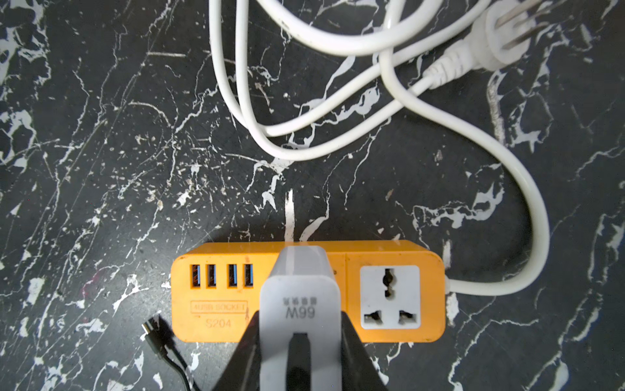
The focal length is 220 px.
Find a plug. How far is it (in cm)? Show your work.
Pixel: (495, 44)
Opposite edges: (470, 31), (506, 66)
Apparent size = √((506 - 470)² + (66 - 31)²) = 50 px
Physical size ≈ 2.8 cm
Distance = focal length · physical size / apparent size = 220 · 2.8 / 50 = 12.3 cm
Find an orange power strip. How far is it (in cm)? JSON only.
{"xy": [220, 274], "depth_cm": 12.6}
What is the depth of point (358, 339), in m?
0.08
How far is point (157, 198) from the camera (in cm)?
15.7
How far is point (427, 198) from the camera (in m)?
0.15
